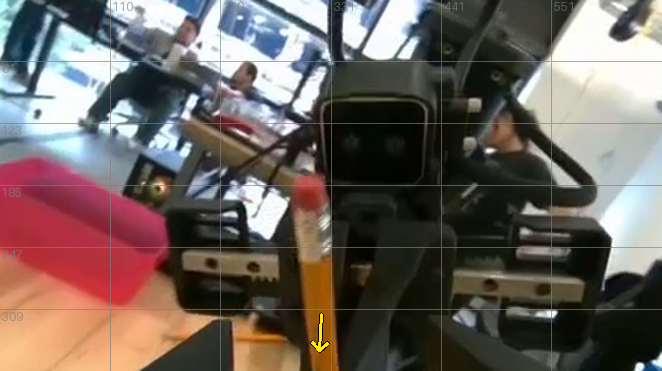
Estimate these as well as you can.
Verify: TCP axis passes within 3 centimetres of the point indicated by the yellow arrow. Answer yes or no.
Yes.
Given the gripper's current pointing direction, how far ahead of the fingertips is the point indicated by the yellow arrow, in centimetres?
2.0 centimetres.
